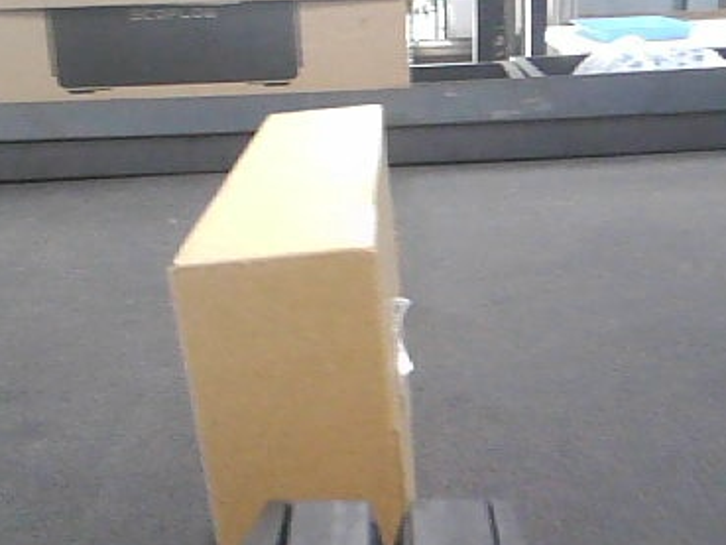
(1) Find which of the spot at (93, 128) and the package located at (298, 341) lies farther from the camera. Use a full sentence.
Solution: Of the spot at (93, 128) and the package located at (298, 341), the more remote from the camera is the spot at (93, 128).
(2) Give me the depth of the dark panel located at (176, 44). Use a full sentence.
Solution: In camera coordinates, the dark panel located at (176, 44) has a depth of 989mm.
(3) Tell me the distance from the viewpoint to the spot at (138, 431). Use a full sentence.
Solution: The spot at (138, 431) lies at roughly 494mm from the camera.
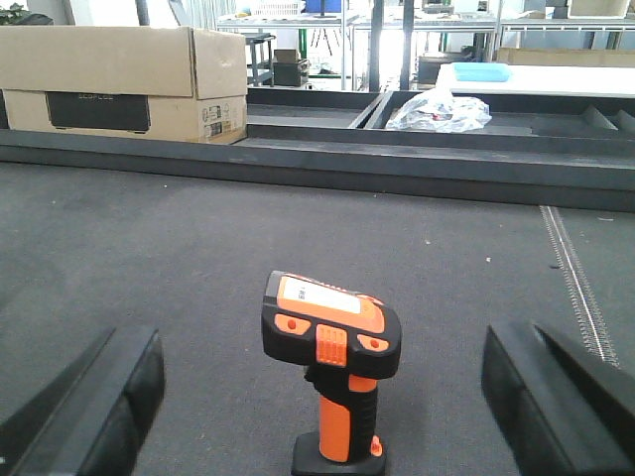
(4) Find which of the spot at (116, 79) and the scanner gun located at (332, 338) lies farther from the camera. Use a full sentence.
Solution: Of the spot at (116, 79) and the scanner gun located at (332, 338), the more remote from the camera is the spot at (116, 79).
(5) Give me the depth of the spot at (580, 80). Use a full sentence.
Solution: In camera coordinates, the spot at (580, 80) has a depth of 2027mm.
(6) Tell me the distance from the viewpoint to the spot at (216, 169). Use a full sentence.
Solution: The spot at (216, 169) lies at roughly 1035mm from the camera.
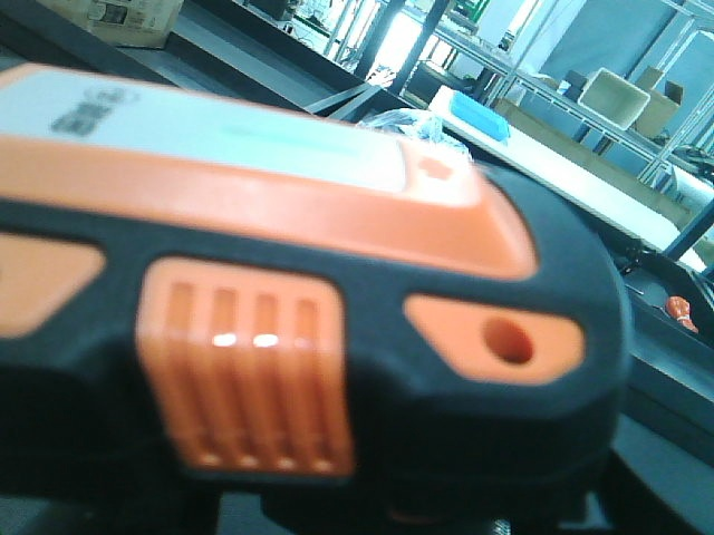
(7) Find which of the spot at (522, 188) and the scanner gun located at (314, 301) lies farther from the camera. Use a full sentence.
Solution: Of the spot at (522, 188) and the scanner gun located at (314, 301), the more remote from the camera is the spot at (522, 188).
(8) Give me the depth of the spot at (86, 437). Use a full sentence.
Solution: In camera coordinates, the spot at (86, 437) has a depth of 57mm.
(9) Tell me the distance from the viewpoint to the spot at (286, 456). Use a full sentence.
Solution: The spot at (286, 456) lies at roughly 62mm from the camera.
